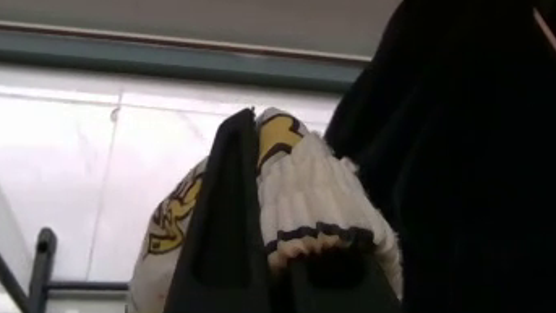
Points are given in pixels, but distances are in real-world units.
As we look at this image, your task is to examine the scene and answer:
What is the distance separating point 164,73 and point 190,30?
0.458 ft

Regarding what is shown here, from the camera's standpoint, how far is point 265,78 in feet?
4.84

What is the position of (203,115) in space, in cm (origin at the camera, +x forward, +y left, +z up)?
(140.3, 20.4, 10.9)

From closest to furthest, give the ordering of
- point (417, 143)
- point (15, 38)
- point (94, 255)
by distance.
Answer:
point (417, 143) → point (94, 255) → point (15, 38)

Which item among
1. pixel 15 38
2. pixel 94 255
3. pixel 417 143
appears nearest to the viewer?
pixel 417 143

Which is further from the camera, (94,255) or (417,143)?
(94,255)

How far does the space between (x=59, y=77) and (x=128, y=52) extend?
0.661 feet

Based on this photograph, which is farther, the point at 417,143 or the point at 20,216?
the point at 20,216

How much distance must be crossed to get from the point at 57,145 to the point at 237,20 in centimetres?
57.1

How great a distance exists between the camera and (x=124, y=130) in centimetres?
132.8

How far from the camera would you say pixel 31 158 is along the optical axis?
1.23 metres

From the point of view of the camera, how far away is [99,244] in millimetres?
1163

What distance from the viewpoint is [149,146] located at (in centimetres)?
132.0

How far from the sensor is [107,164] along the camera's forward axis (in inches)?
50.00

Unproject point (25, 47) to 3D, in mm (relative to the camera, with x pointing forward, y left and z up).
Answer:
(1330, 679, 292)

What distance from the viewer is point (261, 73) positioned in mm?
1459

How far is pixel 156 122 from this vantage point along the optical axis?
4.468 ft

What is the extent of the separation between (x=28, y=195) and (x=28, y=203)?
0.02m

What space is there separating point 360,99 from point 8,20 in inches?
42.08

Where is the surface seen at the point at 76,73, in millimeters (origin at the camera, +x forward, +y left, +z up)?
(1384, 553, 227)

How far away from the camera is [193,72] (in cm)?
143.1

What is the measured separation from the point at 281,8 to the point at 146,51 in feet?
1.25
